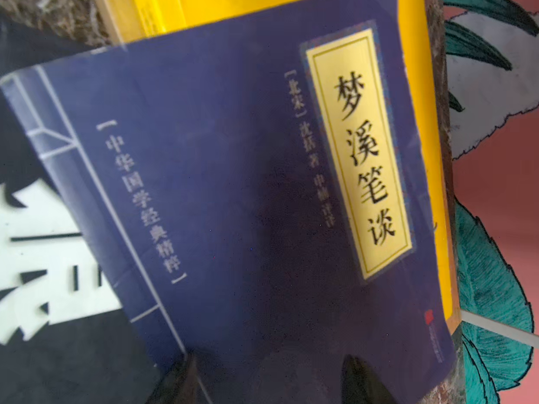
Question: Which vertical line of a 3x3 composition grid lies closer to the yellow label at x=360, y=155: right or left?
Answer: right

Question: In a vertically flipped version of this photo, is the yellow label at x=360, y=155 on the left or right?
Answer: right

